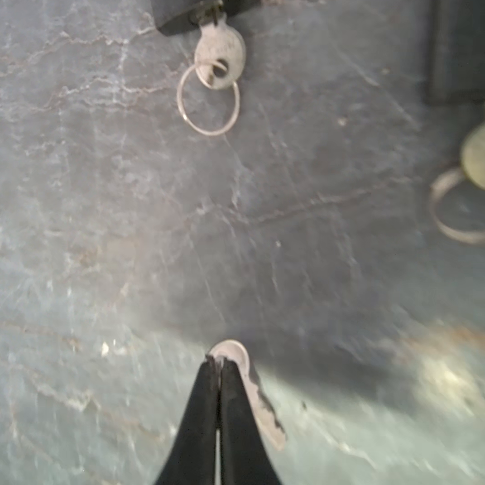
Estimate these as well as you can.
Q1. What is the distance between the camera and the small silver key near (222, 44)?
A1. 3.6 in.

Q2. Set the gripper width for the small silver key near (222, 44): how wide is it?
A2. 0.6 in.

